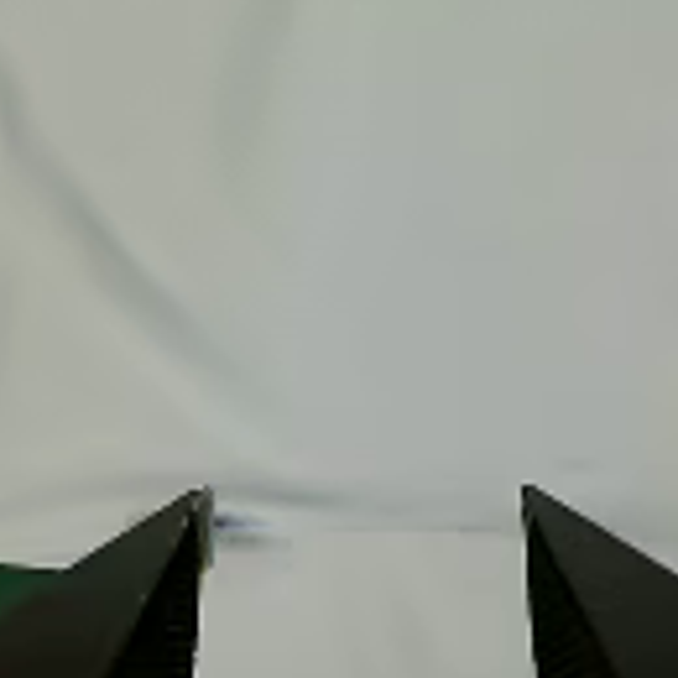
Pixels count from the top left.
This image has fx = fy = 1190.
pixel (226, 524) camera depth (inches): 16.4
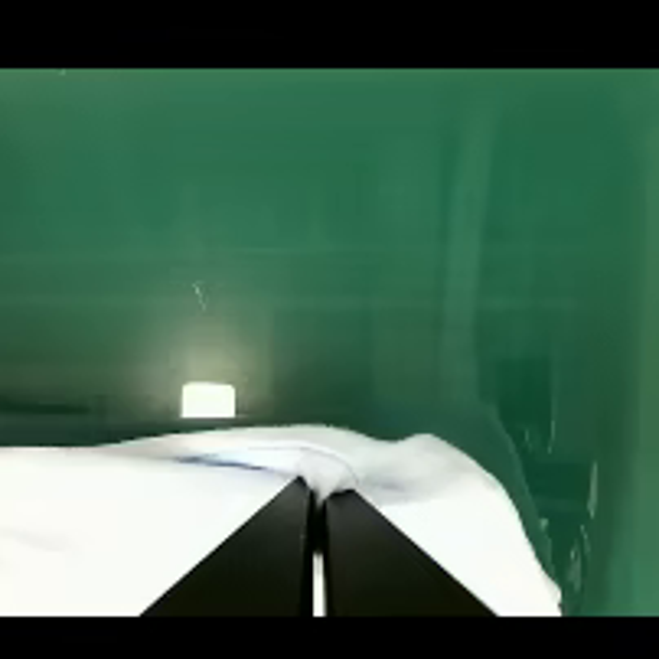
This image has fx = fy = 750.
pixel (360, 504) camera depth (inches): 5.8
